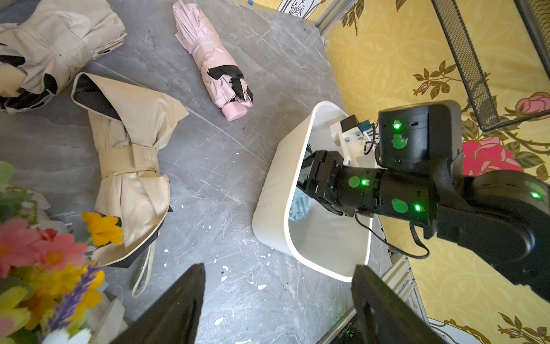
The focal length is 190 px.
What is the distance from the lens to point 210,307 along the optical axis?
0.287 m

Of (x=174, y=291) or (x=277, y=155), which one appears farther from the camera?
(x=277, y=155)

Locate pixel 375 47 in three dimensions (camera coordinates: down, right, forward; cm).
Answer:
(-32.2, 28.4, 55.2)

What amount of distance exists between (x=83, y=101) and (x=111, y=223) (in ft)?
0.500

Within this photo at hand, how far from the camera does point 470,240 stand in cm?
15.7

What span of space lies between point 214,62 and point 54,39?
0.186 metres

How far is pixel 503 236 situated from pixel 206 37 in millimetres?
427

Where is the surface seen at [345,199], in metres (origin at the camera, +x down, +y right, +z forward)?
(0.041, 0.093, 0.259)

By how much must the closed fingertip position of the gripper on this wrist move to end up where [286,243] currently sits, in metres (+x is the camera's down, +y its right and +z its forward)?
(0.035, 0.012, 0.134)

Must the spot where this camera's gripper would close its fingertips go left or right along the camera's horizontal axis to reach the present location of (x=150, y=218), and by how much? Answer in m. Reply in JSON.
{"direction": "left", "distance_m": 0.140}

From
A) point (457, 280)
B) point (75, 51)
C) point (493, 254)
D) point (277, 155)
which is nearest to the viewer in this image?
point (493, 254)

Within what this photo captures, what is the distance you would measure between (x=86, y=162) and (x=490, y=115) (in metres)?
0.671

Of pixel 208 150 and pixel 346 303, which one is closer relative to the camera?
pixel 208 150

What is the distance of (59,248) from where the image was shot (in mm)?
122

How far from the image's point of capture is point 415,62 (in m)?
0.484

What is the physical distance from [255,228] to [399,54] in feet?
1.811

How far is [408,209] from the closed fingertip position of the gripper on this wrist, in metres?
0.178

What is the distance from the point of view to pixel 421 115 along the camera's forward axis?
185 millimetres

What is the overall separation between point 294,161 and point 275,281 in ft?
0.709

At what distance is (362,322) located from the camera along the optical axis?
0.277ft

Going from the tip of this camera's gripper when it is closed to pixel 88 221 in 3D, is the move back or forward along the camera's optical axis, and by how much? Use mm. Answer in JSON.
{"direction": "forward", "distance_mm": 48}

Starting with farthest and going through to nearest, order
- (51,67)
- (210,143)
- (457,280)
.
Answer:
(457,280) → (210,143) → (51,67)

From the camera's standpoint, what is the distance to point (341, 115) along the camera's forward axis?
0.348 meters

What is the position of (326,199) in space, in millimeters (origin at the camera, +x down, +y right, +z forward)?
(41, 68, 261)

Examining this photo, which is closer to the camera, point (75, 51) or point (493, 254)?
point (493, 254)

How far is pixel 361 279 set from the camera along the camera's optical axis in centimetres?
8.5

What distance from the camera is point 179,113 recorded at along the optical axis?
0.282m
